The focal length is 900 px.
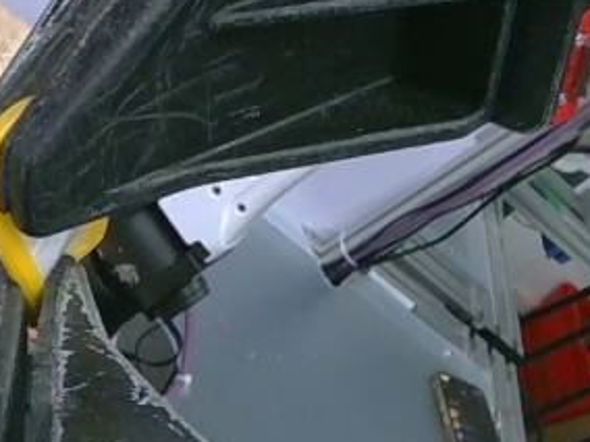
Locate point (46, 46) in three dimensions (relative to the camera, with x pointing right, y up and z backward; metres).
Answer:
(-0.032, 0.023, -0.112)

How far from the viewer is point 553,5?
0.142 m

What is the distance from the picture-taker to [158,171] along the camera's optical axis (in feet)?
0.404

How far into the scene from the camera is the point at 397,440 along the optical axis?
2.951 feet

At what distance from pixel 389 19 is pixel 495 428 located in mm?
916

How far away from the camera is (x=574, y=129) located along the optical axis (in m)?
0.834

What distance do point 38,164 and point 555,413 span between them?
2.729 meters

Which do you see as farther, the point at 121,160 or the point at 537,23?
the point at 537,23

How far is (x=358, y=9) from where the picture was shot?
130 mm

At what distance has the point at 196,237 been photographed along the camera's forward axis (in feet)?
1.896

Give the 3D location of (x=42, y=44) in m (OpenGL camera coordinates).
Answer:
(-0.033, 0.023, -0.112)

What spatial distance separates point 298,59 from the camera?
13.4 cm

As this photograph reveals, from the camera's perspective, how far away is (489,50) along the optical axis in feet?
0.477

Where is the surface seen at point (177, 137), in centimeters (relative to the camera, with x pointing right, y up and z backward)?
(-1.6, 1.1, -12.3)

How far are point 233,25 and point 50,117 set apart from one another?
2.8cm

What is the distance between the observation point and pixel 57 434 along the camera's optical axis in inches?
3.09

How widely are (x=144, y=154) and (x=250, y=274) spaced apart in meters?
0.743

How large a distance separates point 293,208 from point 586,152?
277 mm

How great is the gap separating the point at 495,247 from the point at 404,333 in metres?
0.359
